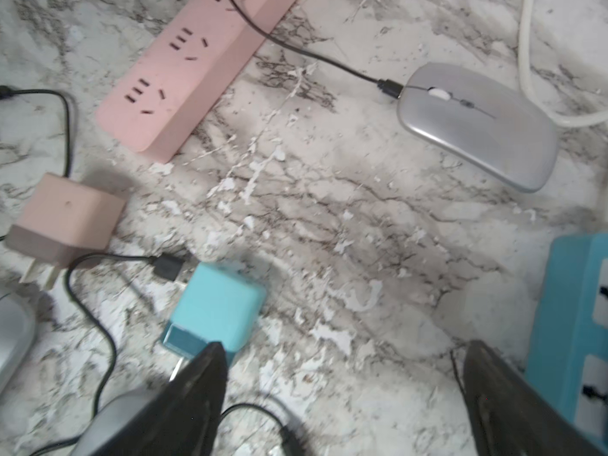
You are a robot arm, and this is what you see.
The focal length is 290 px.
Pulling a string tight with the teal charger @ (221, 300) as the anchor and the front-row silver mouse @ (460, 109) as the far end, which way does it stretch in the image, left or right?
right
Which way could the teal charger slide in the image and risk hitting the front-row silver mouse, left or right?
right
